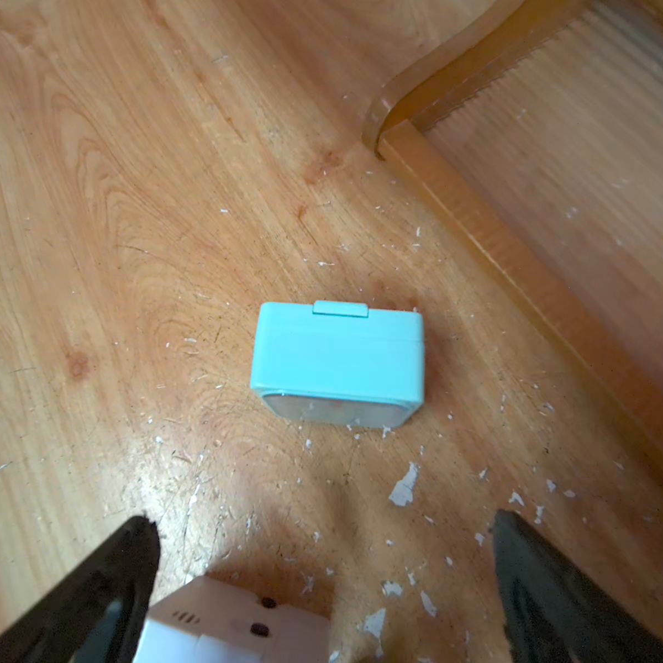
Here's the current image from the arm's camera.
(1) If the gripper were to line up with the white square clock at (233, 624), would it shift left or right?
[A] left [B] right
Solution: A
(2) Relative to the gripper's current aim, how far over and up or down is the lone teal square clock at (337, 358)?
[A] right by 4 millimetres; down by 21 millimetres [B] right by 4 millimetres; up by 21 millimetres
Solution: B
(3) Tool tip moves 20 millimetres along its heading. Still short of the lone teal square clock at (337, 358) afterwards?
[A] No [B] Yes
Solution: B
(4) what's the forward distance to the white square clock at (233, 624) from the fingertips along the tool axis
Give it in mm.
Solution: 7 millimetres.
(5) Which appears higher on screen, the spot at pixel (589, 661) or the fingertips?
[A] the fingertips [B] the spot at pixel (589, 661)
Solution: A
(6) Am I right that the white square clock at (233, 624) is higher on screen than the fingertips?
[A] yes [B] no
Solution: B
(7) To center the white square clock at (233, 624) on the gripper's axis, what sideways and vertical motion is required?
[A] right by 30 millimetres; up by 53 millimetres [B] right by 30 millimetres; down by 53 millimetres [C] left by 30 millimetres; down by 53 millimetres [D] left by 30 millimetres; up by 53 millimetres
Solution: C
